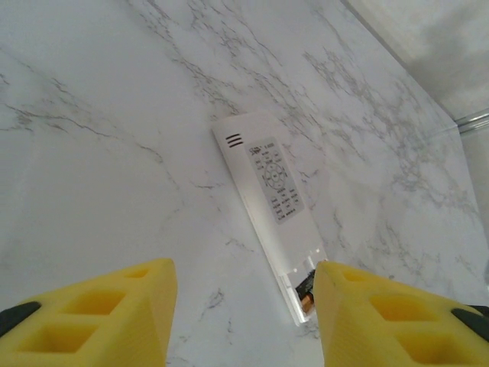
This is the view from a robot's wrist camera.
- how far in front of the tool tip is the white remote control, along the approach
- ~0.102 meters
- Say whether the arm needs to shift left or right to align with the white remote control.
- Right
